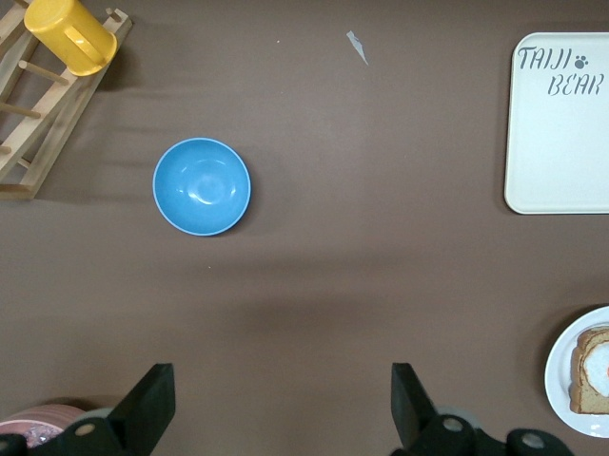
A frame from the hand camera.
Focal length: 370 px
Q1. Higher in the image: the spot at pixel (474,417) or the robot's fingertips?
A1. the robot's fingertips

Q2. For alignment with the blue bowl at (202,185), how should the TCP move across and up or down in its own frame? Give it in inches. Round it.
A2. left: 6 and up: 4

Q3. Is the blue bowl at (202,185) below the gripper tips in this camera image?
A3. no

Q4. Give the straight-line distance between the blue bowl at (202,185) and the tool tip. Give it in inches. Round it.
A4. 17

